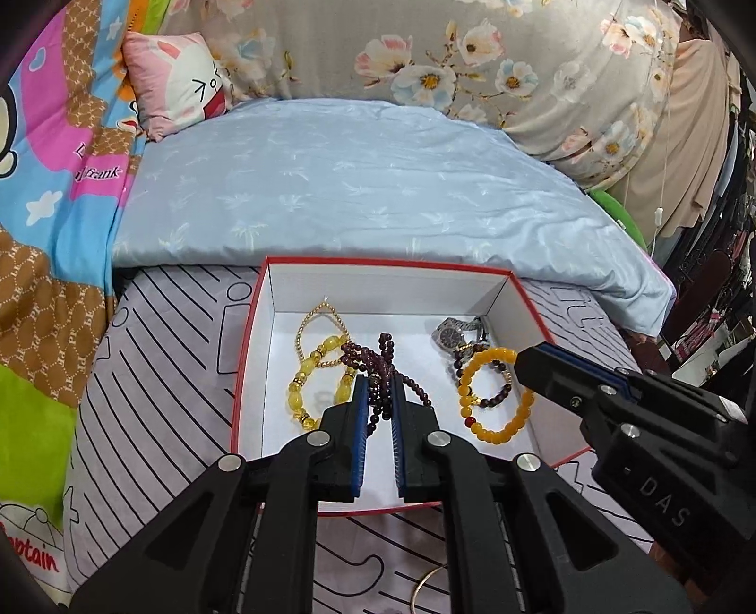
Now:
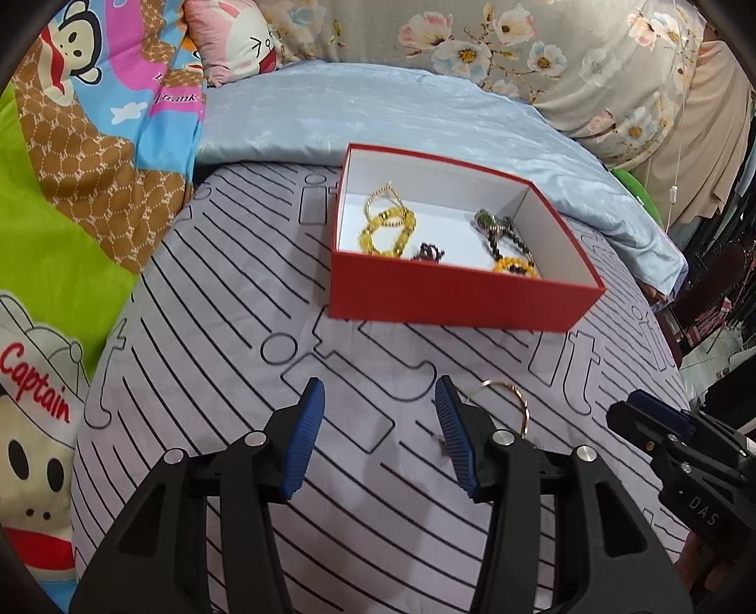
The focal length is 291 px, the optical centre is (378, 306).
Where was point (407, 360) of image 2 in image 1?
[349, 556]
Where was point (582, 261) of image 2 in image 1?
hidden
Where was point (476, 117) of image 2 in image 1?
[441, 158]
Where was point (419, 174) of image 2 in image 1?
[362, 284]
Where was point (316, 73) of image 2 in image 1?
[265, 115]
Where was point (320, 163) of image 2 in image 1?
[245, 264]
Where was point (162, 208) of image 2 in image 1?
[85, 330]
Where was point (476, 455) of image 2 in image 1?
on the gripper
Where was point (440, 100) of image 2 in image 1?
[399, 138]
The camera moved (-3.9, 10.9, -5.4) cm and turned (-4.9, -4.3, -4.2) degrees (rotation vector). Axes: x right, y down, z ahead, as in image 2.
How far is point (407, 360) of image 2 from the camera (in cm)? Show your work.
Match in image 1: (349, 556)
Lens distortion: too large to triangulate
Depth by eye ≈ 20.3 cm
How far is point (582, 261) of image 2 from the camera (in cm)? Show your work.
Match in image 1: hidden, so can't triangulate
Depth by eye ≈ 22.6 cm
